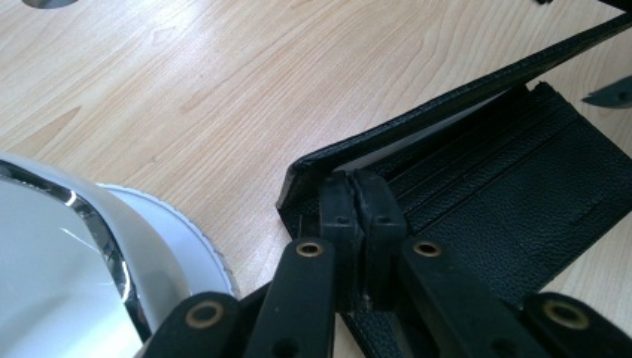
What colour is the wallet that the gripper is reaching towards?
Black
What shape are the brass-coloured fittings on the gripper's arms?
Round, like rings
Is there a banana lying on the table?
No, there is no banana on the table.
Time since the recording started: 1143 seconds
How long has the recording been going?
1143 seconds
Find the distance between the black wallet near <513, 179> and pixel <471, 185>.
~2.4 centimeters
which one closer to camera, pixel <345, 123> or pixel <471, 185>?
Pixel <471, 185>.
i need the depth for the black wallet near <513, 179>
The camera is 17.6 centimeters from the black wallet near <513, 179>.
